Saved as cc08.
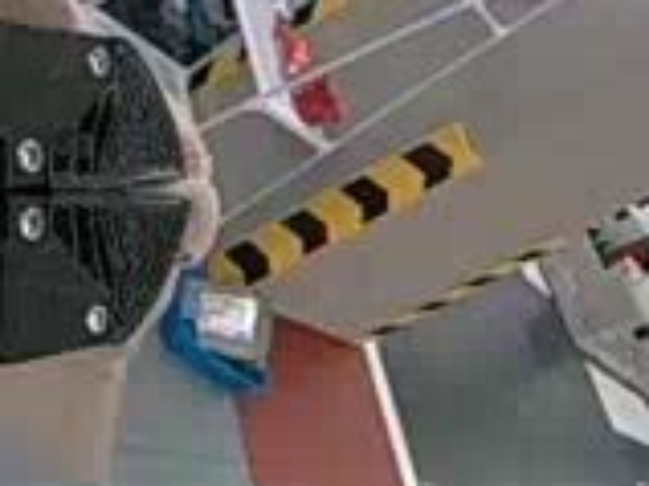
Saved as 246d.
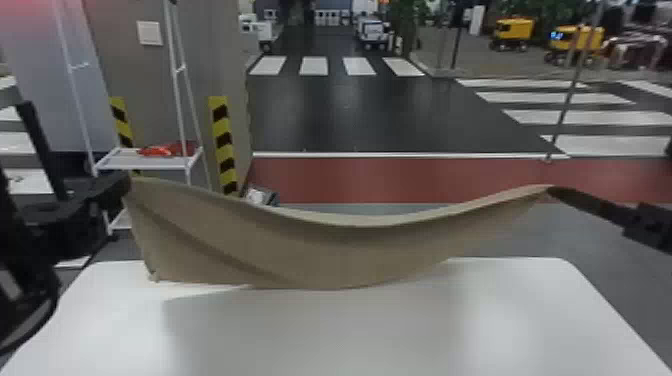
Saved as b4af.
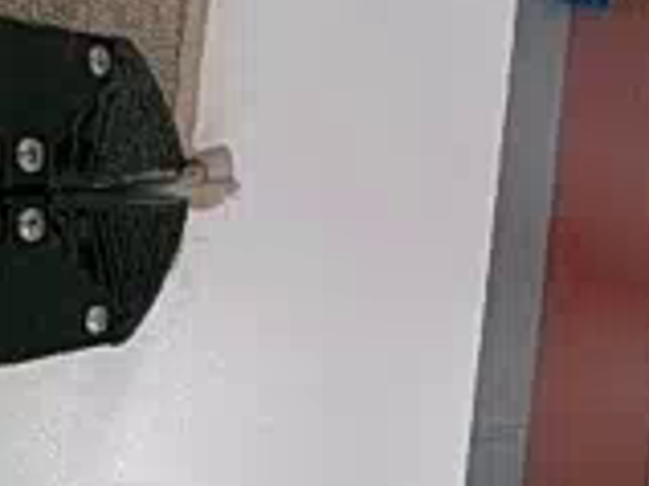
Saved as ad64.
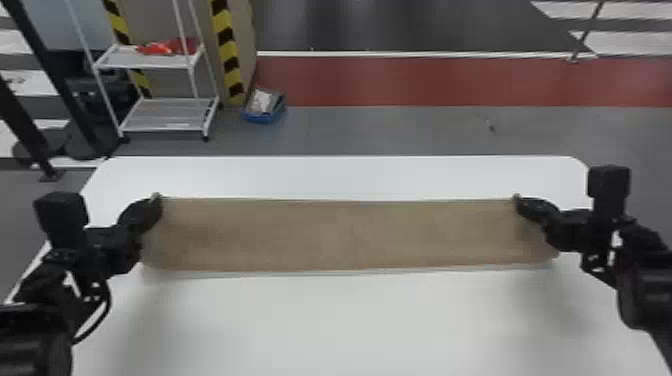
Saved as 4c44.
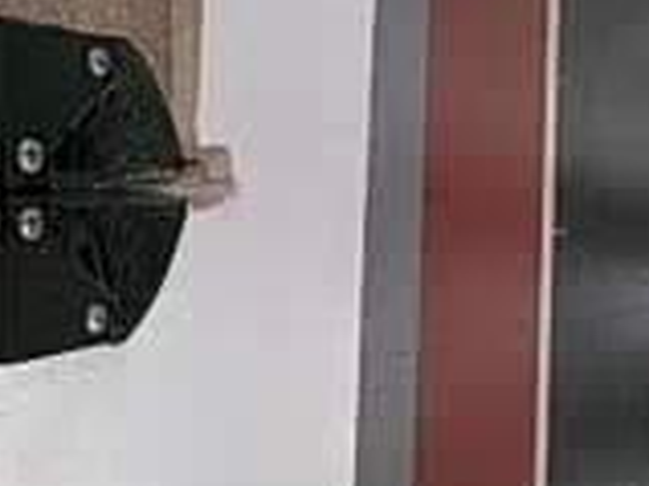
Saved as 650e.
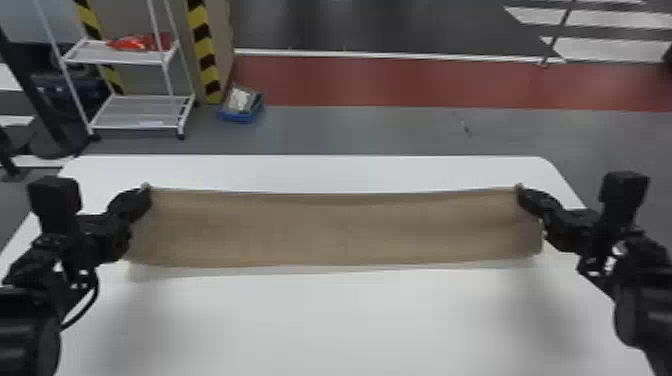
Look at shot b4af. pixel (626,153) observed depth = 2.4 m
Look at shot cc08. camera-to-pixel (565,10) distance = 2.1 m
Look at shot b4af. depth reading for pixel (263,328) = 0.3 m
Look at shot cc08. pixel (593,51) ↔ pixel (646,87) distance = 0.2 m
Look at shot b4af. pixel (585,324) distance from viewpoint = 2.3 m
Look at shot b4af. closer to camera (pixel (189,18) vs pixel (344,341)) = pixel (189,18)
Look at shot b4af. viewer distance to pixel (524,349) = 2.0 m
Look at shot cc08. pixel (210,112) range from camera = 2.7 m
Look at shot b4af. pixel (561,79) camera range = 2.1 m
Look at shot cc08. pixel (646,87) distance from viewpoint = 2.1 m
